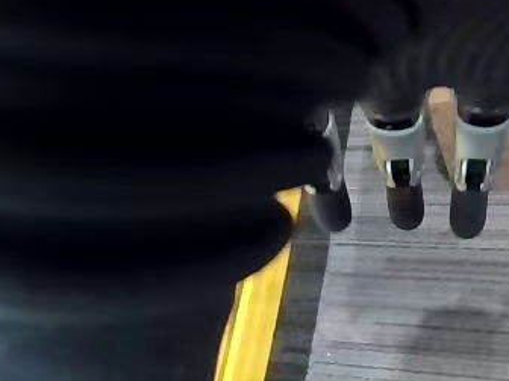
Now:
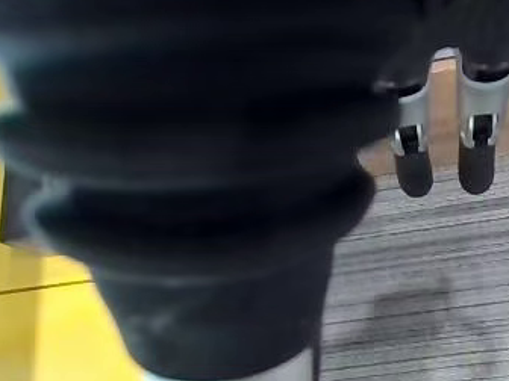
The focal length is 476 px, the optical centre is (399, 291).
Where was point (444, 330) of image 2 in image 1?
[501, 353]
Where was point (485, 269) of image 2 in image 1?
out of view
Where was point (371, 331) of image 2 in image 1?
[428, 340]
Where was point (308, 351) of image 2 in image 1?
on the gripper
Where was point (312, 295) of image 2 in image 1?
on the gripper
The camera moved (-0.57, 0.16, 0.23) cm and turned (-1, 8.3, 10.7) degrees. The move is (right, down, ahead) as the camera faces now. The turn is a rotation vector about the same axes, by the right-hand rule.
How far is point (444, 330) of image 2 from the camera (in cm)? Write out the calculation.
Same point in image 1: (501, 353)
Lens distortion: small
Corrected for the turn = (501, 353) rotated by (1, -8.3, -10.7) degrees = (440, 330)
Parallax in x = 440 - 444 = -4 px, too small to triangulate
Depth ~ 63.9 cm
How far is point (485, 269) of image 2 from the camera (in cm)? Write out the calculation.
Same point in image 1: out of view, so can't triangulate
Depth ~ 64.5 cm
